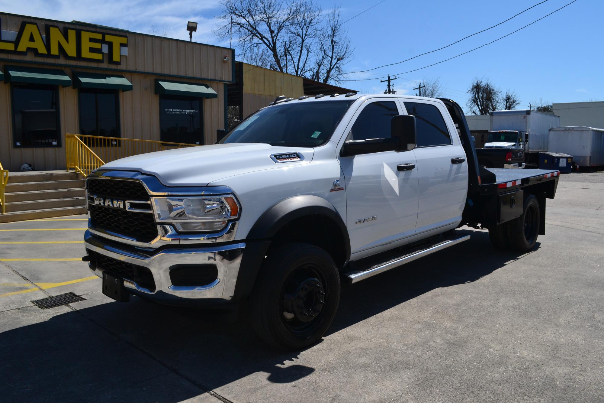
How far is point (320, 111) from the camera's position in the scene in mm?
4609

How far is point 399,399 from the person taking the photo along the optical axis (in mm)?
3008

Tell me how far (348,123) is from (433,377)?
86.8 inches

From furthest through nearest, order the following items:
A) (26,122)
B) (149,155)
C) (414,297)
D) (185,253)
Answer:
(26,122) > (414,297) > (149,155) > (185,253)

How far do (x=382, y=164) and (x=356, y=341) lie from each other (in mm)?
1603

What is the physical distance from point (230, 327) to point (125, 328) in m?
0.91

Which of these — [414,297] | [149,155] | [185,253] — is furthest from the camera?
[414,297]

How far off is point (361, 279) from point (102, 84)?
542 inches

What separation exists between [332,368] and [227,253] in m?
1.13

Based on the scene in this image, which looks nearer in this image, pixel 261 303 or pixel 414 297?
pixel 261 303

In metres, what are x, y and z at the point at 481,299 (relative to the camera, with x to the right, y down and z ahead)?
(1.84, 1.00, 4.97)

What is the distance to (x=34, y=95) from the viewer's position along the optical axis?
48.2 ft

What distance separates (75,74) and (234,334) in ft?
45.5

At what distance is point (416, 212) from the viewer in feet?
16.1

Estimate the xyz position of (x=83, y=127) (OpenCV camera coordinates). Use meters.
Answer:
(-7.05, -2.38, 15.68)

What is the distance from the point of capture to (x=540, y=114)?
2869 cm

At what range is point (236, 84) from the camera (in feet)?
71.2

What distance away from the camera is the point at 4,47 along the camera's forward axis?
45.3 feet

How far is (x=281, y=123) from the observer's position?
470 cm

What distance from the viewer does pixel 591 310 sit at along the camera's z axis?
15.2ft

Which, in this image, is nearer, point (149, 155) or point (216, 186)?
point (216, 186)

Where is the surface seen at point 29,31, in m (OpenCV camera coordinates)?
(-7.99, -4.96, 14.23)

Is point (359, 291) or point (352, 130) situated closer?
point (352, 130)
